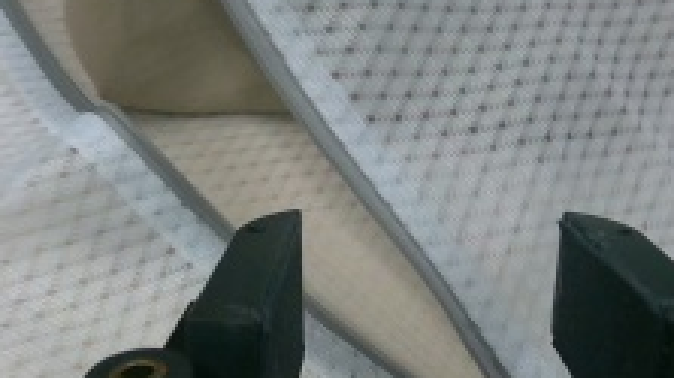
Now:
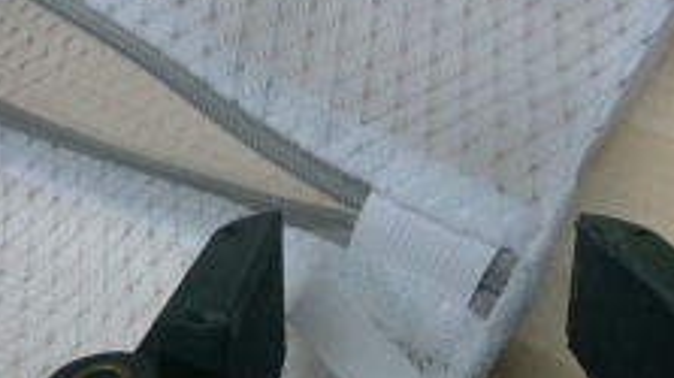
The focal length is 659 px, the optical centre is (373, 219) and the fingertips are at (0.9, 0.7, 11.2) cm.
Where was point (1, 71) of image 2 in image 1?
[233, 195]
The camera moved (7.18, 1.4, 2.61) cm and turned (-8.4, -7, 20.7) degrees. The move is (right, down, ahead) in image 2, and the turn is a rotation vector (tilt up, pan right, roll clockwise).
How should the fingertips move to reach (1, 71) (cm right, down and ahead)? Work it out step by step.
Same point in image 1: (233, 195)
Lens distortion: small
With the camera's turn undone = (233, 195) rotated by (8.4, 7, -20.7) degrees = (296, 137)
Parallax in x = 296 - 1 = 295 px
Pixels from centre = 296 - 373 = -77 px
Depth = (focal length * move right - pixels from centre * move ahead) / parallax = (659 * 7.18 - (-77) * 2.61) / 295 = (4731.62 - (-200.97)) / 295 = 4932.59 / 295 = 16.7 cm
Right of the camera = (x - centre x) * depth / focal length = (1 - 373) * 16.7 / 659 = -9.4 cm
Down from the camera = (y - centre y) * depth / focal length = (71 - 219) * 16.7 / 659 = -3.8 cm
Offset = (right, down, depth) - fingertips = (-9.4, -3.8, 16.7) - (0.9, 0.7, 11.2) = (-10.3, -4.5, 5.5) cm
Between the fingers? no
